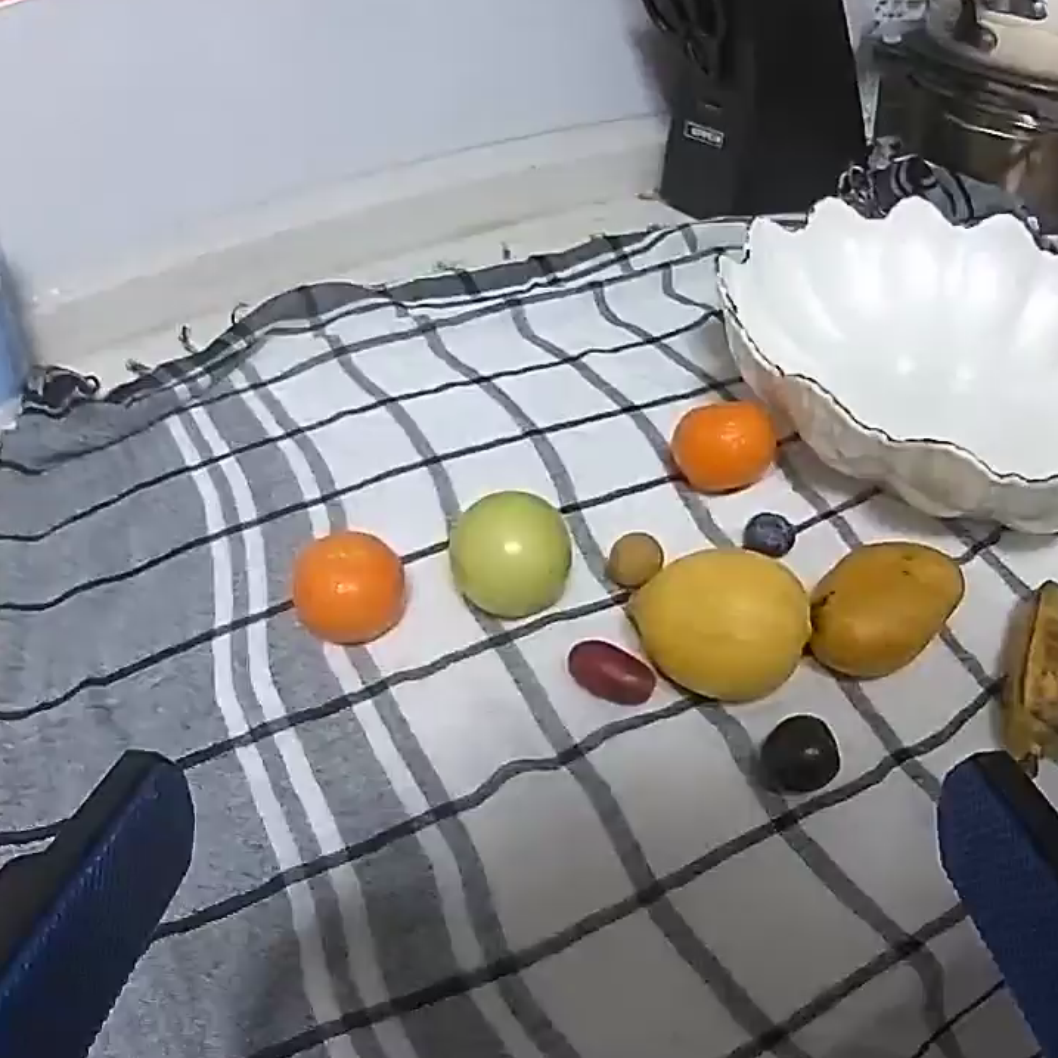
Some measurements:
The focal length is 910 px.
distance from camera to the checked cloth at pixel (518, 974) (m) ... 0.250
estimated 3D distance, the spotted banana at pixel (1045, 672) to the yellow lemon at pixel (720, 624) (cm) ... 12.7
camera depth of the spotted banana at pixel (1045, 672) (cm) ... 30.0
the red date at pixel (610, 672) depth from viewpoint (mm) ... 327
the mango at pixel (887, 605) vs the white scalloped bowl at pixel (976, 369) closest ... mango
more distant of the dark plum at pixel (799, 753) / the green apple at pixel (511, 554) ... green apple
